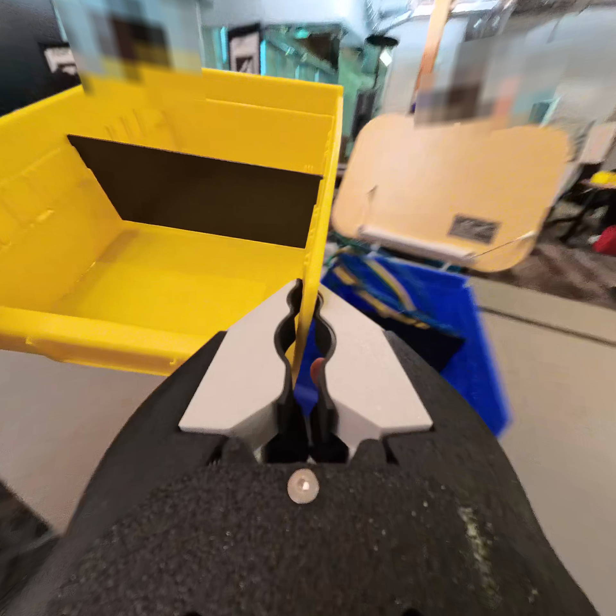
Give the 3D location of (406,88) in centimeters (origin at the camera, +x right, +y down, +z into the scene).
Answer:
(186.5, -415.8, 488.7)

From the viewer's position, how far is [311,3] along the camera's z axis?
4027mm

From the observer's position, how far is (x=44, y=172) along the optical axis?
18.3 cm

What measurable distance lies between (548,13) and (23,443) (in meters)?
7.195

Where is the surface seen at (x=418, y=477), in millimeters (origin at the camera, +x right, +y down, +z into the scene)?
(22, 33, 51)

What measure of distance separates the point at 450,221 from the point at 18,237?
1.760 ft

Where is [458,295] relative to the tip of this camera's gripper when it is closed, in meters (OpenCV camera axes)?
(0.245, -0.006, 0.265)

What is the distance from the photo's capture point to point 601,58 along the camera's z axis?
4142 millimetres

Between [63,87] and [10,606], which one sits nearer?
[10,606]

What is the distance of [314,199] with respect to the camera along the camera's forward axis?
20.7cm

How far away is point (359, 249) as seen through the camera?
0.358 metres

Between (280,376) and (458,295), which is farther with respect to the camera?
(458,295)

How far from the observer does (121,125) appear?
24.1 centimetres

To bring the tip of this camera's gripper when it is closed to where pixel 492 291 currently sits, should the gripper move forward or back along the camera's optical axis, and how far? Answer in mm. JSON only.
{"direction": "forward", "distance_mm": 466}

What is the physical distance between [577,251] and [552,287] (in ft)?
5.297

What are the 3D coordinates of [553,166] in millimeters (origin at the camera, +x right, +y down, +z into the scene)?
(382, -220, 402)

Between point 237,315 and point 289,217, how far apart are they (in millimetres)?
96

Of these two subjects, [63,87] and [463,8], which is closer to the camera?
[63,87]

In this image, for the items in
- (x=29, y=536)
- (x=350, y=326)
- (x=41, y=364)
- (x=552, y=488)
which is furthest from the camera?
(x=29, y=536)

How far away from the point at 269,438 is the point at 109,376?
0.353 m

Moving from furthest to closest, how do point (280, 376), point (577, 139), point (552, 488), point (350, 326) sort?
point (577, 139) > point (552, 488) > point (350, 326) > point (280, 376)

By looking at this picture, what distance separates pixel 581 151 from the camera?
2.438 m

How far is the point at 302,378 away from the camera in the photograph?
1.071 feet

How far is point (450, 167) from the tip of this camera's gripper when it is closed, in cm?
45.7

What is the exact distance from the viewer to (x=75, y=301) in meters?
0.203

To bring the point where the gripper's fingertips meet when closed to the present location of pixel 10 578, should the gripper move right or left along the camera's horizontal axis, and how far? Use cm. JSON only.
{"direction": "left", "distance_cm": 53.0}

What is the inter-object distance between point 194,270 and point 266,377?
0.601 feet
